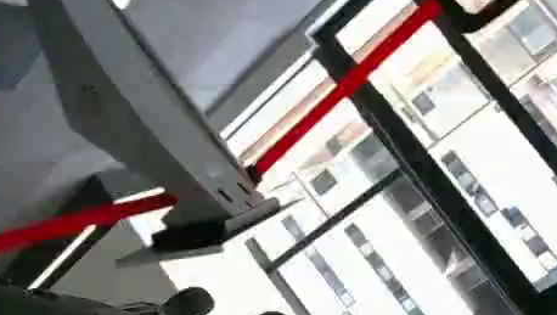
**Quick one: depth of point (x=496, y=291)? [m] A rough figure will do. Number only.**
3.6

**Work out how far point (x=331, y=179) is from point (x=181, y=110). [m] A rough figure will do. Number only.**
2.4

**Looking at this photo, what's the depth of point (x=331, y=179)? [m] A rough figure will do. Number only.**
3.9

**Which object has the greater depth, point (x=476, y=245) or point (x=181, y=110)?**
point (x=476, y=245)

